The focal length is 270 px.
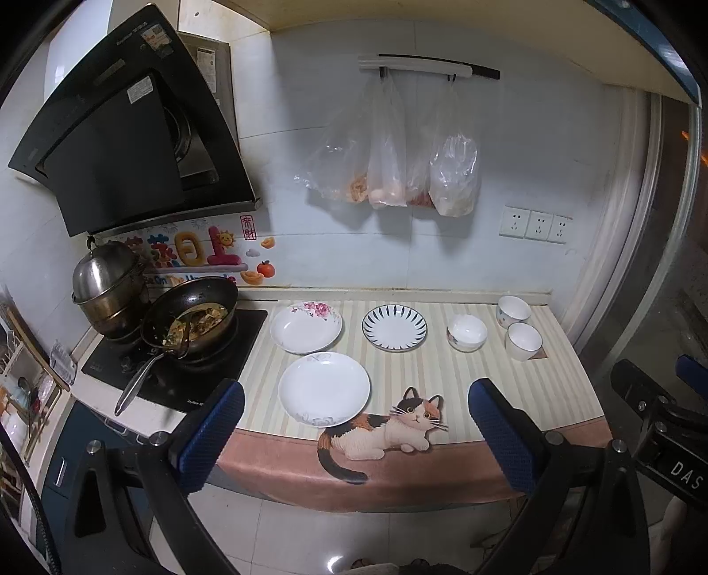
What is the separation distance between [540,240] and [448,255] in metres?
0.31

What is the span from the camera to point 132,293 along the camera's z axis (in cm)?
64.8

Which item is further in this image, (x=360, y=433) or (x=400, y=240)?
(x=400, y=240)

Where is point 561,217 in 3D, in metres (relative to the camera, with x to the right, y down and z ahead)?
(0.611, -0.245, 0.605)

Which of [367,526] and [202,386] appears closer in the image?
[202,386]

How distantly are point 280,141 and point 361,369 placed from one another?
0.59 m

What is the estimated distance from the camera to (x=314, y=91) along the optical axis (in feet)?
1.56

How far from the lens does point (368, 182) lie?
0.55 metres

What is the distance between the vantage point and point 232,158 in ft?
1.57

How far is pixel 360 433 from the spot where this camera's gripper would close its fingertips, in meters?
0.44

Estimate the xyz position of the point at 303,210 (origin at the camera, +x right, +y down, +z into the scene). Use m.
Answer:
(-0.137, -0.237, 0.679)

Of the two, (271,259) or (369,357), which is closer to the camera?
(369,357)

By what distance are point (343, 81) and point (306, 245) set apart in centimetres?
45.5

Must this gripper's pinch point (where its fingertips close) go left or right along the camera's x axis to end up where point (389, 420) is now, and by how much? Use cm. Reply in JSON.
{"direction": "right", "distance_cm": 7.2}

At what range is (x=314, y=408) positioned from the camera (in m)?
0.56

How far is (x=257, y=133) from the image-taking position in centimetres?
54.3

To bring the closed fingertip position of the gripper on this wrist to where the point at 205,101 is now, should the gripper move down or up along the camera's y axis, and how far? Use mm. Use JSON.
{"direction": "up", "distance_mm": 405}

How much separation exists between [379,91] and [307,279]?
1.865 ft

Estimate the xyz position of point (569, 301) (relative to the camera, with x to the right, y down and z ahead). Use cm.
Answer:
(72.9, 0.4, 71.3)

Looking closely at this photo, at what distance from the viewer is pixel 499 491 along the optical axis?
1.428 feet

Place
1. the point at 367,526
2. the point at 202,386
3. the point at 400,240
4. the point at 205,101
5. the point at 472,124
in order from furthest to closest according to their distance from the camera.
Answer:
the point at 367,526 > the point at 400,240 > the point at 202,386 > the point at 472,124 > the point at 205,101

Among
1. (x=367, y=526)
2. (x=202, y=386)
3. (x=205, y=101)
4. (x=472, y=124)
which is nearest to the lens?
(x=205, y=101)

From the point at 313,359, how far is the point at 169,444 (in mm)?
609

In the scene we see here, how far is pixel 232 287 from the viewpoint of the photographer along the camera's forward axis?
0.69 m

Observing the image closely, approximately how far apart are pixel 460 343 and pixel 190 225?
85.7 centimetres

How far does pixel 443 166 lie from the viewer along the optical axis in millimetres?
465

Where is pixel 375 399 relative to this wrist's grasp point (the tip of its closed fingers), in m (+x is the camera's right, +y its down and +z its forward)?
(0.045, 0.187, 0.445)
